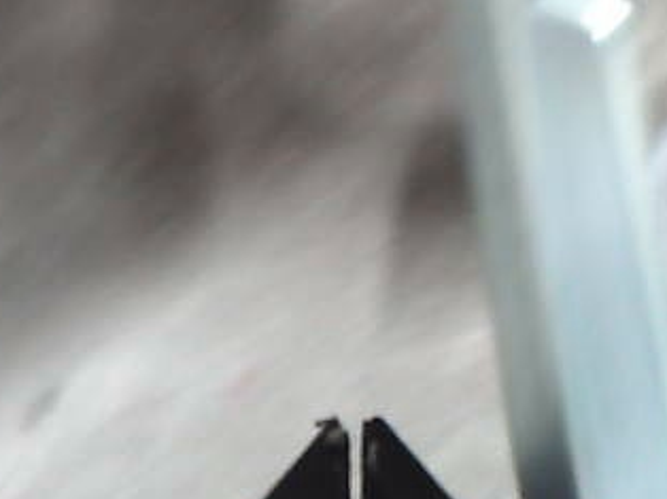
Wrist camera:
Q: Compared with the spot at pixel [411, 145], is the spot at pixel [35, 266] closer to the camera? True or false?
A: True
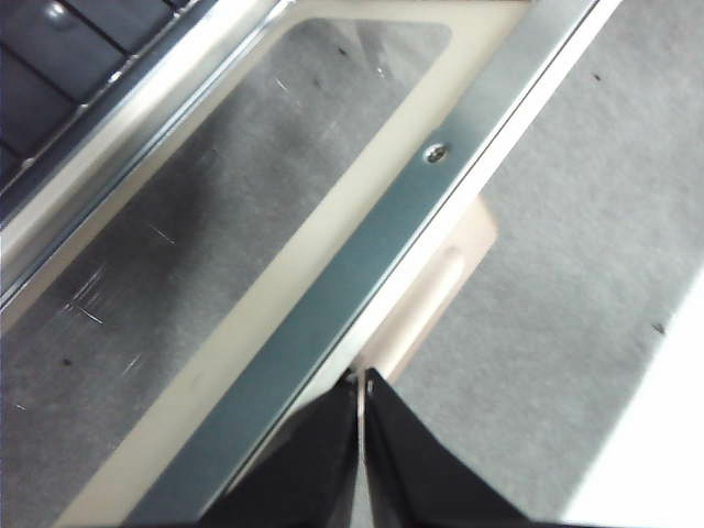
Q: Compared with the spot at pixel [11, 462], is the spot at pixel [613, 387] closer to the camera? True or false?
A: False
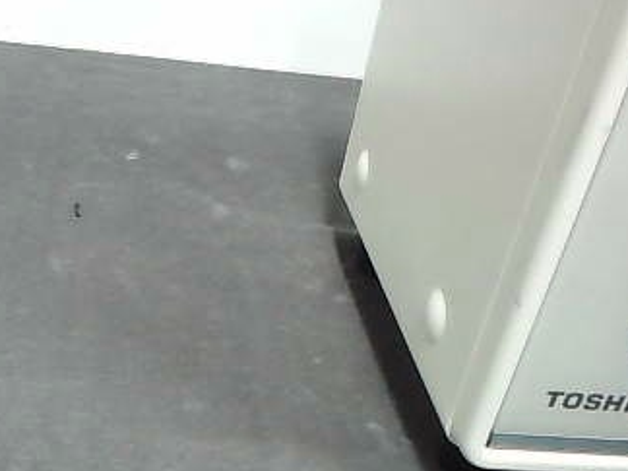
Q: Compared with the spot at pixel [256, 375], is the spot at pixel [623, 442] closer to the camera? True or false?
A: True
